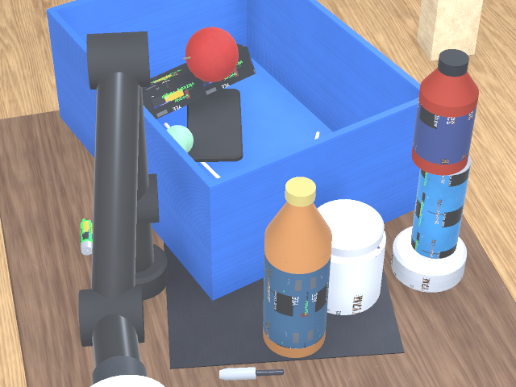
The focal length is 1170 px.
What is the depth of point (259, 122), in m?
1.56
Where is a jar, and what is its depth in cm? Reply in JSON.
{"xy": [354, 255], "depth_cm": 124.4}
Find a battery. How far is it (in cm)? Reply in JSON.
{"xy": [86, 236], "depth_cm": 138.0}
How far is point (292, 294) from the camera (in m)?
1.20
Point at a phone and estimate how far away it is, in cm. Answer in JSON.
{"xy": [216, 126], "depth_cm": 153.5}
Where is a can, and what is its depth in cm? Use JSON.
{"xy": [425, 268], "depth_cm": 131.7}
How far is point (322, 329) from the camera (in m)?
1.25
